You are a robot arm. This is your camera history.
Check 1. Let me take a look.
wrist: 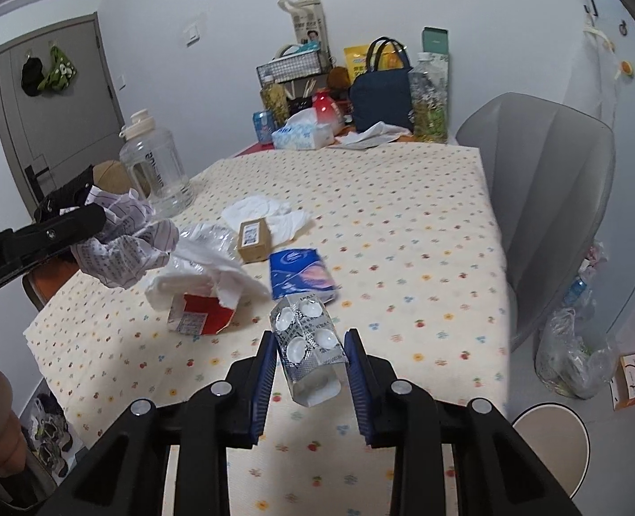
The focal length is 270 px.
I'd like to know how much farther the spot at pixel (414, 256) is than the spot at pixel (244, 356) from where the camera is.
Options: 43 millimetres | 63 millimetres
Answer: 63 millimetres
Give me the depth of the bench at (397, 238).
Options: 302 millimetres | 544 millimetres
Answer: 302 millimetres
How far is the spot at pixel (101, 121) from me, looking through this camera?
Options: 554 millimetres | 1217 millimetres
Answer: 1217 millimetres
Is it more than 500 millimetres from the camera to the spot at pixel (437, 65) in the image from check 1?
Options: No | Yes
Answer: Yes
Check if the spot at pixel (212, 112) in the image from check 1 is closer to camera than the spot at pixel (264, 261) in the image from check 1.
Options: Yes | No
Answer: No
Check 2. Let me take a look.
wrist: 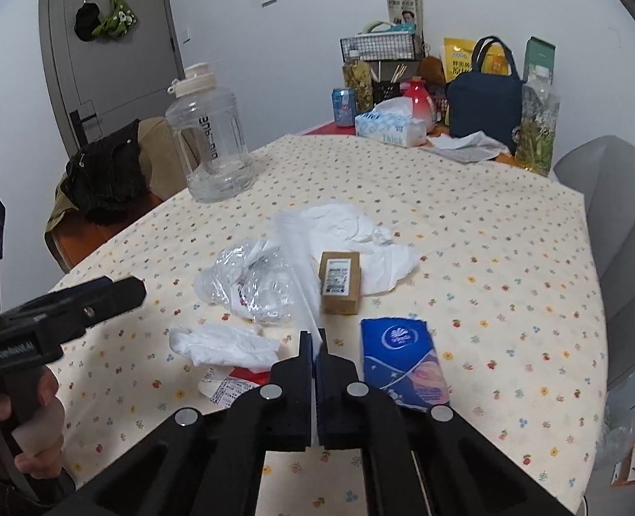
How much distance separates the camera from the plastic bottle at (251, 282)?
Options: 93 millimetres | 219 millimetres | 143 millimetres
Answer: 219 millimetres
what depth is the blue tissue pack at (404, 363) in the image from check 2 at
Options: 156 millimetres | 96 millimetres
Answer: 156 millimetres
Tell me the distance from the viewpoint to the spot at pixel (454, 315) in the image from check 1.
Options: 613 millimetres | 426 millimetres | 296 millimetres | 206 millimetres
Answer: 206 millimetres
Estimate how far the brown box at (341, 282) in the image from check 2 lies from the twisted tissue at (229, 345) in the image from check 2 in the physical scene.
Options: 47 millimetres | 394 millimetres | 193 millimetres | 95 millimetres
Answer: 95 millimetres
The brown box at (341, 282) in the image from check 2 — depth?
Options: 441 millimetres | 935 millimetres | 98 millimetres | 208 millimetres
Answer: 208 millimetres
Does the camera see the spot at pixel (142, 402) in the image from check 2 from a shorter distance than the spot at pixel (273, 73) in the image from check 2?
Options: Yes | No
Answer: Yes
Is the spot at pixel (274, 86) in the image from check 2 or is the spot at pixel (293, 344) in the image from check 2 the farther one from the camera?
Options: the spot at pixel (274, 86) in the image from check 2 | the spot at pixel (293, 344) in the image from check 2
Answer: the spot at pixel (274, 86) in the image from check 2
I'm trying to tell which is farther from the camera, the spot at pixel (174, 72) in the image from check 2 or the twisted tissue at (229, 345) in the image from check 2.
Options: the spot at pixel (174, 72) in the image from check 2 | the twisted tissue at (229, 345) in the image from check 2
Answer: the spot at pixel (174, 72) in the image from check 2
